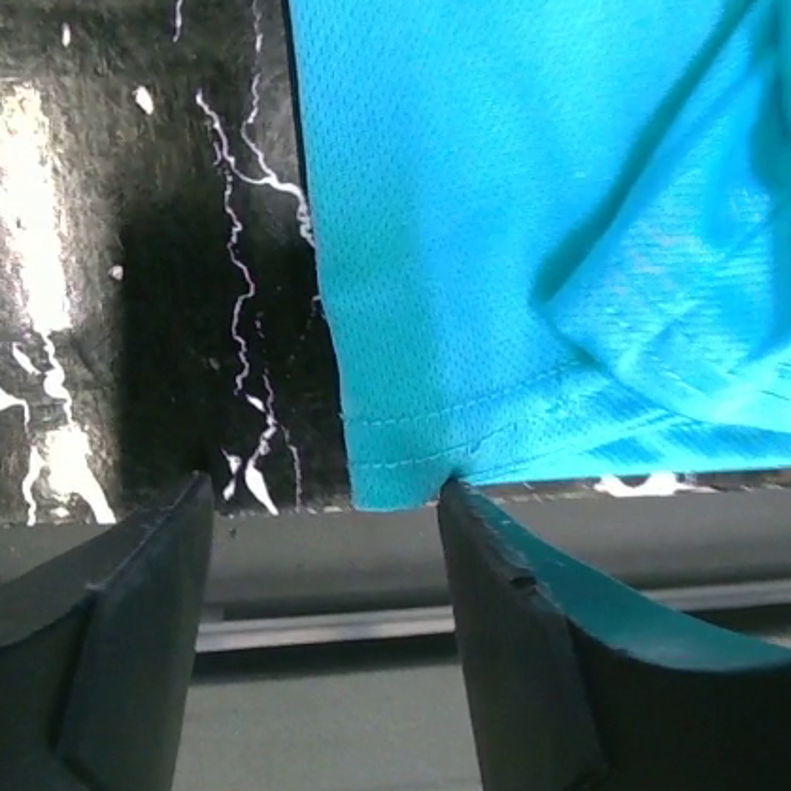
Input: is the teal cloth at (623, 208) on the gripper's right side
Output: Yes.
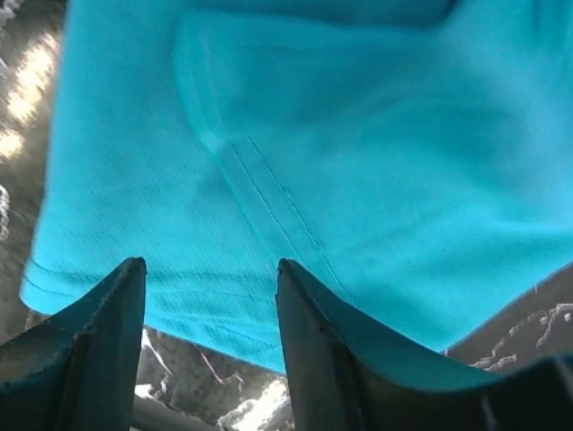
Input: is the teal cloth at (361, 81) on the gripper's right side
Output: Yes.
